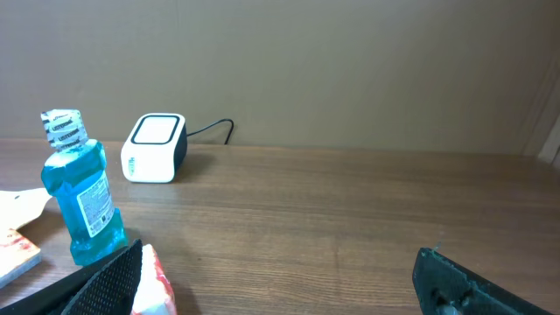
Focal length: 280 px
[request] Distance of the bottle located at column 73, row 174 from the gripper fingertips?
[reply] 268 millimeters.
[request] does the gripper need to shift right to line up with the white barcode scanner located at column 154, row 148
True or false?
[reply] False.
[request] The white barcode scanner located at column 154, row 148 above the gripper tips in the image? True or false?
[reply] True.
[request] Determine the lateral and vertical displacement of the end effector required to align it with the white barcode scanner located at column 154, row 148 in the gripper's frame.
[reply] Left: 207 millimeters; down: 112 millimeters.
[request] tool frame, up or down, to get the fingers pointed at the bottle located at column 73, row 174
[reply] Down.
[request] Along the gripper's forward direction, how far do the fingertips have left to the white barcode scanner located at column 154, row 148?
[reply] 362 millimeters.
